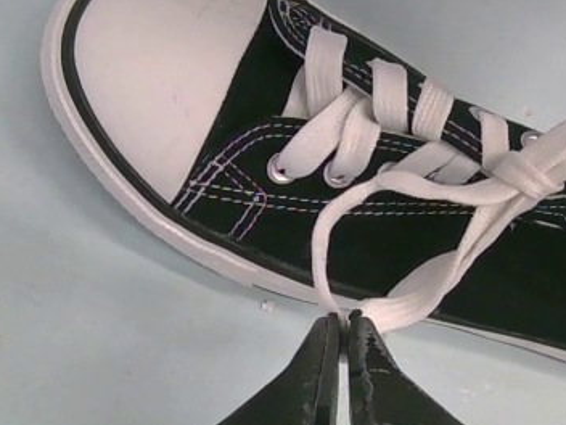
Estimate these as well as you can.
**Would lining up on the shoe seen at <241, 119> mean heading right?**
No

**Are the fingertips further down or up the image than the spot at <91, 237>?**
Down

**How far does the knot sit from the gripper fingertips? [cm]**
6.3

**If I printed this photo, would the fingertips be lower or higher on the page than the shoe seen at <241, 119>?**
Lower

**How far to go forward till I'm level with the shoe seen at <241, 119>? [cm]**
6.5

